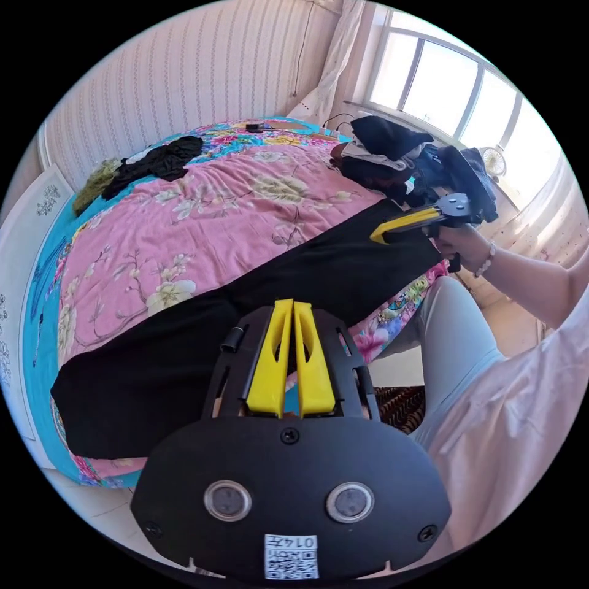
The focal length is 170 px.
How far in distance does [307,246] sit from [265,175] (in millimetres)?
356

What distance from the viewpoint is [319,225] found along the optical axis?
0.405 meters

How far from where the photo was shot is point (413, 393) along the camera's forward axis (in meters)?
0.408

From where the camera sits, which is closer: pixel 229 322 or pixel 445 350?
pixel 229 322

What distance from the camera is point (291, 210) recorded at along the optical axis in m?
0.423

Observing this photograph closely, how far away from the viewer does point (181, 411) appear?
19.2cm

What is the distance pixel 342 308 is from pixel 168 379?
1.055 ft

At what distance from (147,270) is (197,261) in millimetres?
124

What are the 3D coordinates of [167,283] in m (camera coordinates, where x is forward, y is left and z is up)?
(0.285, 0.255, 0.034)

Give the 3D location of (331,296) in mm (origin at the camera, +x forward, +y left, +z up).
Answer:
(320, -67, 9)

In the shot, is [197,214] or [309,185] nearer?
[197,214]

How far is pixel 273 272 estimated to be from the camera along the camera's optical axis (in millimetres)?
316

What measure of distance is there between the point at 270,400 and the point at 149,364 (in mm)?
278

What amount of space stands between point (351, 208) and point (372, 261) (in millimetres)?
195

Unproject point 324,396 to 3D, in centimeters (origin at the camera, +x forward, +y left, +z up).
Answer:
(6.4, -1.1, -3.9)

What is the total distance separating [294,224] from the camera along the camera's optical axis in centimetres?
40.8

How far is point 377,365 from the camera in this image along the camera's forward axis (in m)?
0.880

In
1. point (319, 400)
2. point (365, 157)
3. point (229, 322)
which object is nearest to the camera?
point (319, 400)

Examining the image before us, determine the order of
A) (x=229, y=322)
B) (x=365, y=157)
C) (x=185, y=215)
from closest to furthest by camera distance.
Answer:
(x=229, y=322) → (x=185, y=215) → (x=365, y=157)

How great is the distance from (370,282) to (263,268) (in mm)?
225

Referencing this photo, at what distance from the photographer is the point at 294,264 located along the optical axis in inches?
13.39

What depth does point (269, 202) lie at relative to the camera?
0.437m

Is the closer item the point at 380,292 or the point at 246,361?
the point at 246,361
